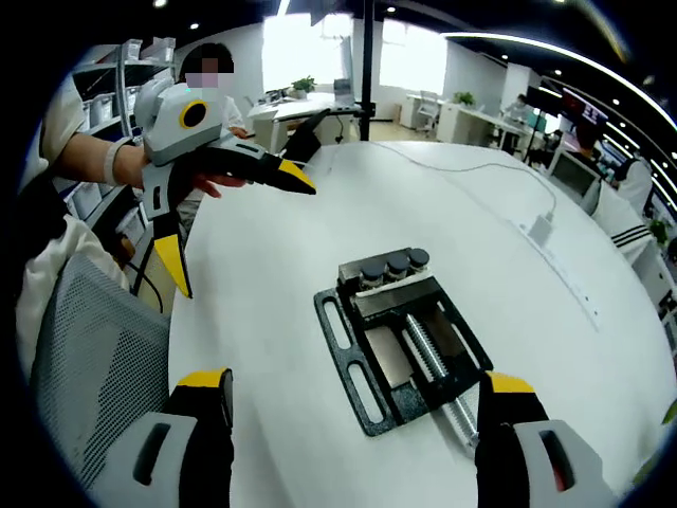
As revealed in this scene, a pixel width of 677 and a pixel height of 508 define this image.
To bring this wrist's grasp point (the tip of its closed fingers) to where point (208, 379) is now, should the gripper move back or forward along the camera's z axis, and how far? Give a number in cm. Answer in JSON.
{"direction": "back", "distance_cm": 4.5}

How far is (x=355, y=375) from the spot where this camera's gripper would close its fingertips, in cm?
6.3

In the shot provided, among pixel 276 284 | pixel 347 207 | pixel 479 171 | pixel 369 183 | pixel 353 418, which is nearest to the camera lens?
pixel 353 418

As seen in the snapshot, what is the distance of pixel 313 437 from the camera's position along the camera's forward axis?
0.14 metres

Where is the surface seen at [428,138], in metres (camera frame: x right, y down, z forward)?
(1.391, -2.295, 3.327)

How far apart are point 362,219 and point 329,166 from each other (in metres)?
0.23

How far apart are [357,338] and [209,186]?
231 mm

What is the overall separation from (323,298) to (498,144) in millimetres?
3960

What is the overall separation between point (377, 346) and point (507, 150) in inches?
153.24

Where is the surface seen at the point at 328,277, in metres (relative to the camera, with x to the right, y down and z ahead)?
(-0.025, 0.012, 0.256)

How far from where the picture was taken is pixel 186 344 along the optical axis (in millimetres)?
188

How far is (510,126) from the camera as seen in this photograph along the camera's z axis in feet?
7.08

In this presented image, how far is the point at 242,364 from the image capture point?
18.1 cm

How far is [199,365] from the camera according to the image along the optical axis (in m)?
0.17

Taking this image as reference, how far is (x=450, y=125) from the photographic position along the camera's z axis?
2.70 meters

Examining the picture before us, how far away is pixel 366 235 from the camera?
1.009 feet

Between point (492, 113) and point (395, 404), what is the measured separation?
5.23 metres

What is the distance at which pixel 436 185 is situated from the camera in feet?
1.40

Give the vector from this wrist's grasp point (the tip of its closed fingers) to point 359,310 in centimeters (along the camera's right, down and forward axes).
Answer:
(0.3, -2.7, 5.2)

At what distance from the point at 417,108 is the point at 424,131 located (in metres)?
0.51

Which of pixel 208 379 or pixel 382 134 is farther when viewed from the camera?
pixel 382 134

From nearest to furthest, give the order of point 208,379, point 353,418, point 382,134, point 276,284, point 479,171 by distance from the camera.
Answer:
point 208,379, point 353,418, point 276,284, point 479,171, point 382,134

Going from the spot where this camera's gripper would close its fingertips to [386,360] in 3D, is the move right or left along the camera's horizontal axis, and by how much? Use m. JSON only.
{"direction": "right", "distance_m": 0.025}

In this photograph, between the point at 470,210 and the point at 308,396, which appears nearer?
the point at 308,396

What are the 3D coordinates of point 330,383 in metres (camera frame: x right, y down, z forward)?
(-0.017, 0.100, 0.175)

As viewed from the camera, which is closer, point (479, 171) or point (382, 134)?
point (479, 171)

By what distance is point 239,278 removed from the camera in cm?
25.3
